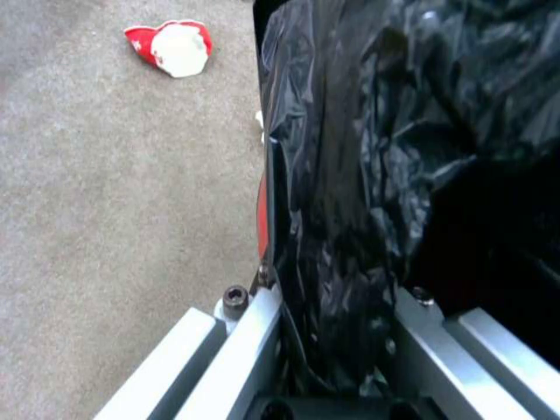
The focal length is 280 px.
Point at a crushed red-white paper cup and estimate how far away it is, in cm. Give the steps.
Position in the image: (178, 47)
Edge pixels: (139, 54), (211, 43)
Span in the image = √((211 - 139)² + (54 - 43)²) = 73 px
Physical span ≈ 14.1 cm
Depth = focal length × physical span / span in the image = 280 × 14.1 / 73 = 54.1 cm
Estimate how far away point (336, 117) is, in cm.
6.7
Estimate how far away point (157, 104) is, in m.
0.53
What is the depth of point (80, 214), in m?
0.41
